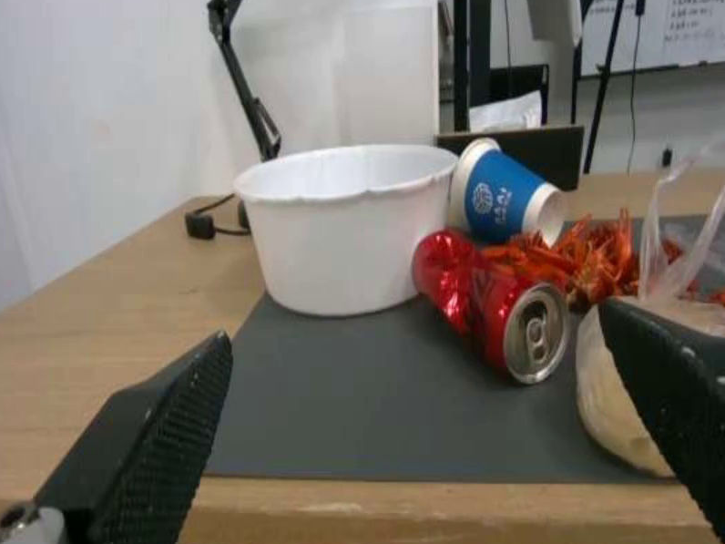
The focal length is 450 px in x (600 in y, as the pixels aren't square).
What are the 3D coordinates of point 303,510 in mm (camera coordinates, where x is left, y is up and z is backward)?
(30, -93, -227)

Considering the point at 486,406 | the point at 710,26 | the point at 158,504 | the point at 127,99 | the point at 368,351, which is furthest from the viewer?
the point at 710,26

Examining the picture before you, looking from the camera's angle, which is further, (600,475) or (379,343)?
(379,343)

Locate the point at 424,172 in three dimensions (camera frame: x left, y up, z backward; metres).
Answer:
(-0.072, 0.085, -0.506)

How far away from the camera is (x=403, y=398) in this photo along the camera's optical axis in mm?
297

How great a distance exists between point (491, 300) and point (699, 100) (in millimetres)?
2987

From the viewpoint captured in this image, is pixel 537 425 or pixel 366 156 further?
pixel 366 156

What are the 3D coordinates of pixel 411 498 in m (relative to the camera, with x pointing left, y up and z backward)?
(-0.025, -0.088, -0.225)

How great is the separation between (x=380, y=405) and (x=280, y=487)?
0.262 feet

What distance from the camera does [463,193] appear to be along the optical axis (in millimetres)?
533

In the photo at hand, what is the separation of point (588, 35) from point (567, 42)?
1.356 metres

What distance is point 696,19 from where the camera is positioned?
223.9 cm

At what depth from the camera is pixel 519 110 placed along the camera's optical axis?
30.24 inches

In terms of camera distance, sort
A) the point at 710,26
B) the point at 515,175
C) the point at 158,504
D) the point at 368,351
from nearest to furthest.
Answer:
the point at 158,504 → the point at 368,351 → the point at 515,175 → the point at 710,26

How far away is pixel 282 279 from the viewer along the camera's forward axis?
1.337 ft

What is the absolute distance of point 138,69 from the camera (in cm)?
86.4

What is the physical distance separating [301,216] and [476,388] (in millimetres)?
174

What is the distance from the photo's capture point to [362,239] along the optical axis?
37.3cm

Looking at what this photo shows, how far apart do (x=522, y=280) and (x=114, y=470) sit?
0.269 metres

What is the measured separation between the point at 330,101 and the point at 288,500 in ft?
2.218

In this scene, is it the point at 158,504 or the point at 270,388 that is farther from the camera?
the point at 270,388

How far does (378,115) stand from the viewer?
77.5 cm

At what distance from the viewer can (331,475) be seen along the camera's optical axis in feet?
0.803
